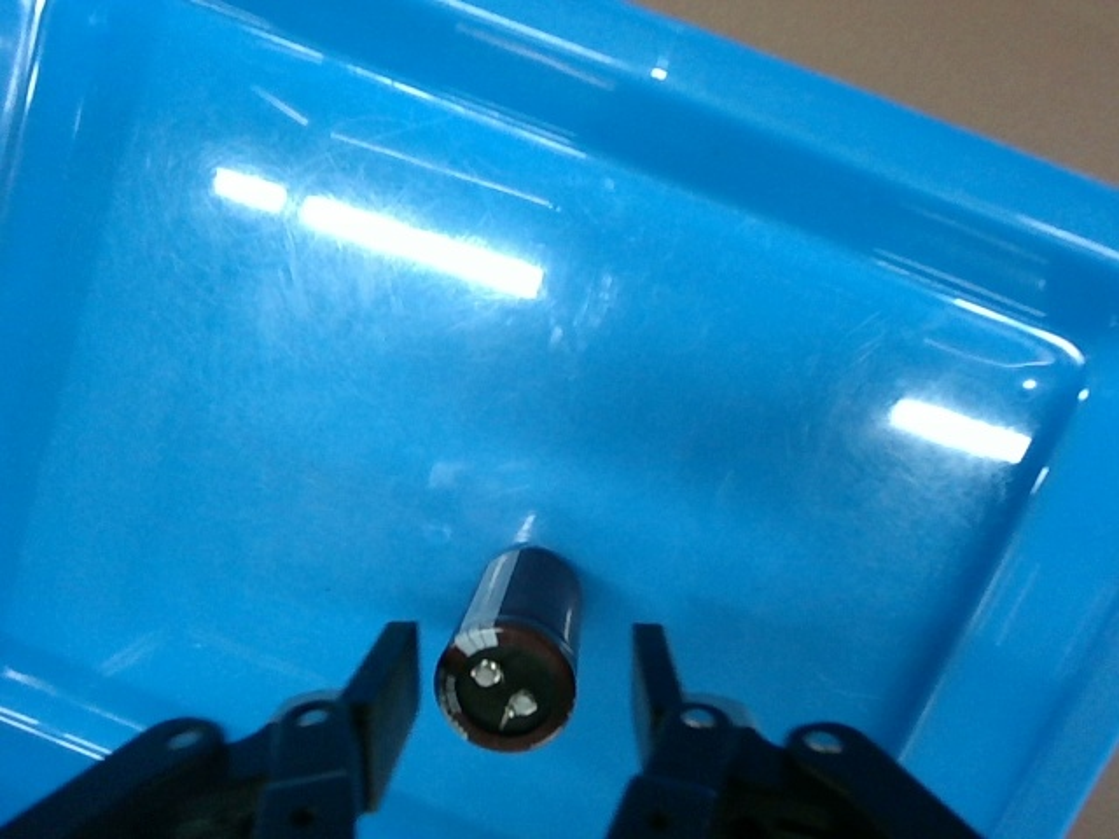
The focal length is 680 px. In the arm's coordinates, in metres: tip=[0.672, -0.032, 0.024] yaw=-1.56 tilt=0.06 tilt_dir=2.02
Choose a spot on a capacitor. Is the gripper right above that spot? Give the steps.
Capacitor: pixel (509, 649)
Spot straight below the gripper: (522, 683)
Offset right in the image ≈ 0.001 m
Offset up in the image ≈ 0.021 m
Image right, in the arm's axes = (cos(yaw), sin(yaw)) = (cos(-1.56), sin(-1.56)) = (0.011, -1.000)
Image up, in the arm's axes = (-sin(yaw), cos(yaw)) = (1.000, 0.011)
Move = offset right × image right + offset up × image up = 0.001 × (0.011, -1.000) + 0.021 × (1.000, 0.011) = (0.021, -0.001) m
New position = tip + move = (0.672, -0.032) + (0.021, -0.001) = (0.693, -0.033) m
Distance to move = √(0.021² + (-0.001)²) = 0.021 m
Lined up (within 0.02 m)? 0.021 ≥ 0.02, so no
